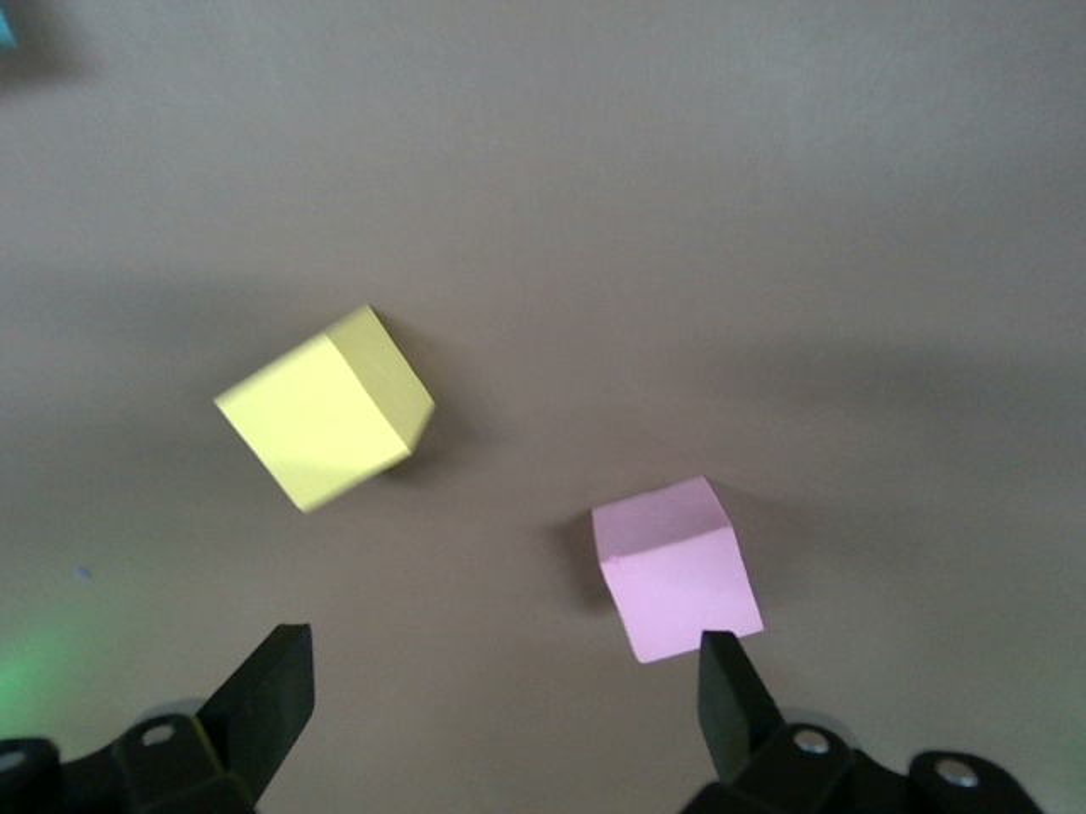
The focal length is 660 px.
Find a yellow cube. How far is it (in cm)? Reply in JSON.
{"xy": [336, 411], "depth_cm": 27.8}
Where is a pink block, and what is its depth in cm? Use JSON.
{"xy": [669, 555], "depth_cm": 30.4}
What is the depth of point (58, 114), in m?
0.299
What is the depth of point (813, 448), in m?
0.346
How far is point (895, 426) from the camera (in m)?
0.341
